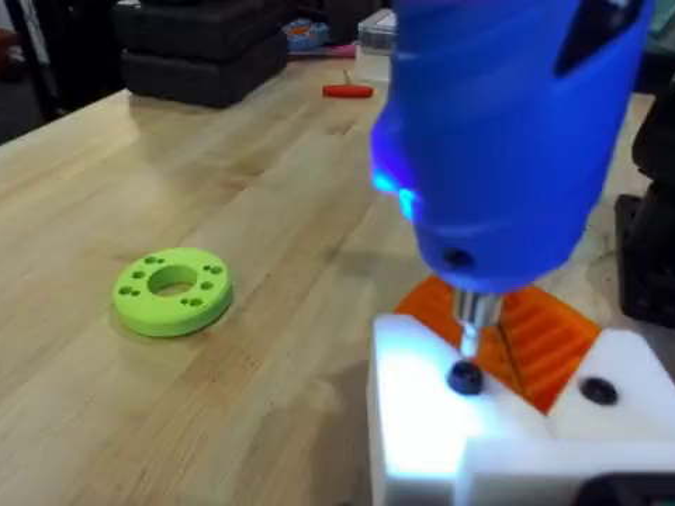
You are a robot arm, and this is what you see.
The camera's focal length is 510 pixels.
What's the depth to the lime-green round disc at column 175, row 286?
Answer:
42.2 cm
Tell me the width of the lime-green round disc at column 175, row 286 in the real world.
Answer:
8.5 cm
